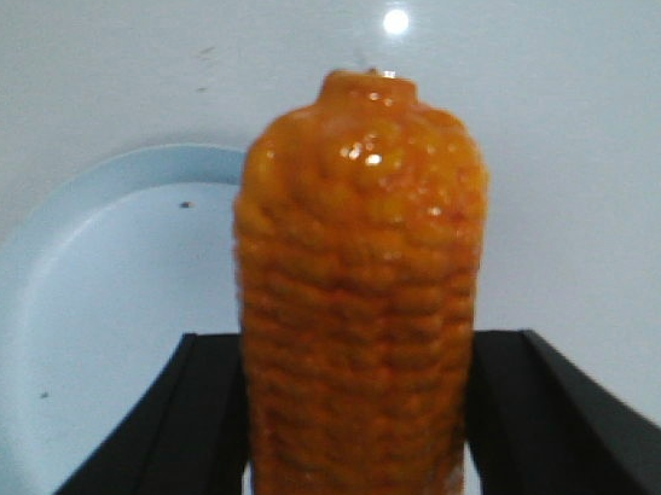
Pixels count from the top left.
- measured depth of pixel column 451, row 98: 0.249 m
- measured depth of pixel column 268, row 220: 0.091 m
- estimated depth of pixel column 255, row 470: 0.108 m
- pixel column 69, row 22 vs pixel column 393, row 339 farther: pixel column 69, row 22
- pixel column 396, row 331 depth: 0.092 m
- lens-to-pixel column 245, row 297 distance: 0.098 m
